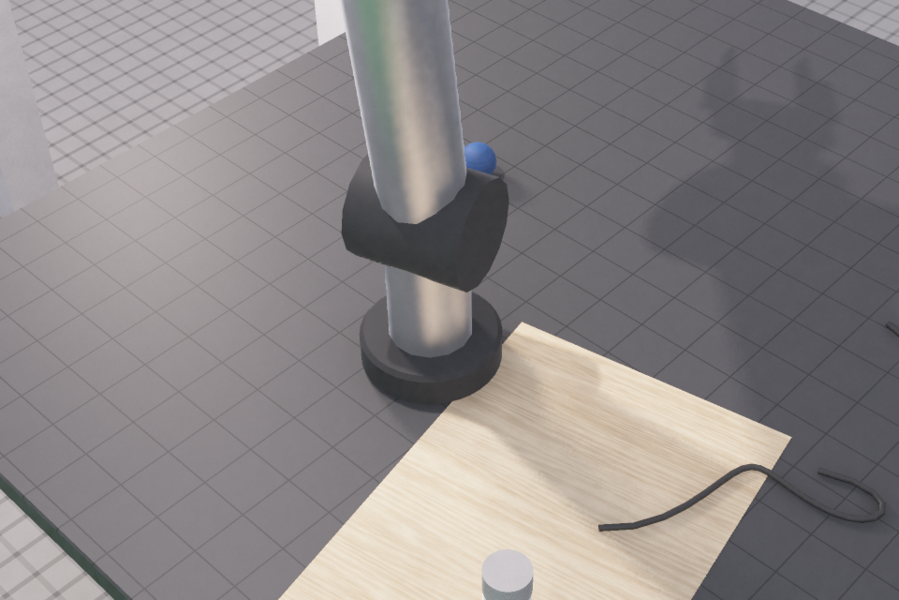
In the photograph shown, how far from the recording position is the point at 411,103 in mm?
994

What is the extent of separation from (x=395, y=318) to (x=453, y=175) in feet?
0.56

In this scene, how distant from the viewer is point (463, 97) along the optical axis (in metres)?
1.55

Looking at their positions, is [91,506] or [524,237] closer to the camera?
[91,506]

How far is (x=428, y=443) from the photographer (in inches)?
46.14

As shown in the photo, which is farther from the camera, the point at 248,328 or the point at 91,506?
the point at 248,328

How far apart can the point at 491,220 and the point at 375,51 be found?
21.8cm

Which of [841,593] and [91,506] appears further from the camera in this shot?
[91,506]

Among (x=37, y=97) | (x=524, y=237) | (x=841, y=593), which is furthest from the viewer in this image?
(x=37, y=97)

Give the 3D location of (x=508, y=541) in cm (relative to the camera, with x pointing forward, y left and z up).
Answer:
(109.5, -4.7, -19.2)

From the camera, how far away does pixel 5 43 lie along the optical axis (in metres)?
2.41

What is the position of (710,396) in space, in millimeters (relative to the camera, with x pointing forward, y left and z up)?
(1207, -229, -84)

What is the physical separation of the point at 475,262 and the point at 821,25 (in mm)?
738

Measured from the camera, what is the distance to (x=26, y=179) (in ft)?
8.48

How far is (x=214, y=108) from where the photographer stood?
1.55 m

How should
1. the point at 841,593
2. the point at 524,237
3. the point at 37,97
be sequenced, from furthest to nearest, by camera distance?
the point at 37,97 > the point at 524,237 > the point at 841,593

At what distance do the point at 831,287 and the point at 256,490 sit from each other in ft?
1.89

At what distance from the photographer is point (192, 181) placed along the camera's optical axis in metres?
1.45

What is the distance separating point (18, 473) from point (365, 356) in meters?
0.31

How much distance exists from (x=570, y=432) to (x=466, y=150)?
370 millimetres

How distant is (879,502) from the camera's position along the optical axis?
1.11 metres

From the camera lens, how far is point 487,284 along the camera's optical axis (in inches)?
51.97

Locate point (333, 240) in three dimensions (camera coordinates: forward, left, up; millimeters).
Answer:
(1373, 116, 60)
